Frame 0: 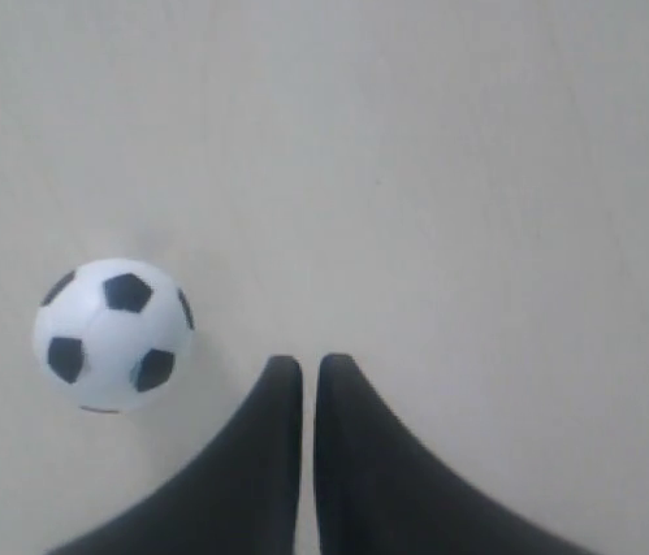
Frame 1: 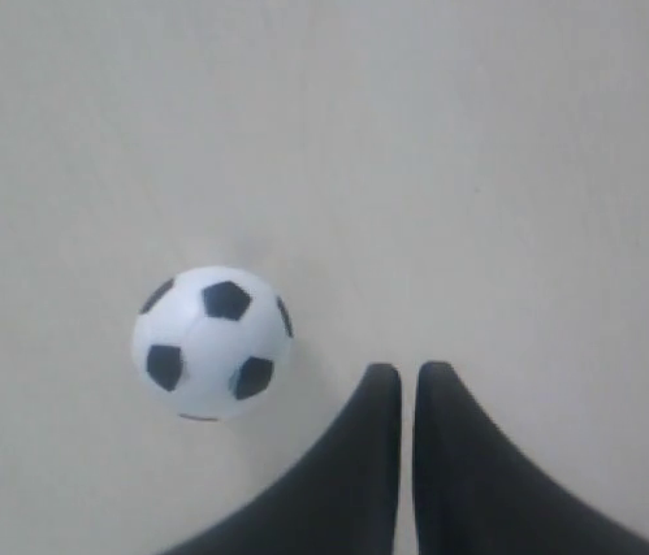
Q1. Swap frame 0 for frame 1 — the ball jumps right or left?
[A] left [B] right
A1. B

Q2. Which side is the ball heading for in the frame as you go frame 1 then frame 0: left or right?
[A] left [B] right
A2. A

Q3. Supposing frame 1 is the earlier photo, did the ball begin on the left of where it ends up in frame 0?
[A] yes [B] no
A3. B

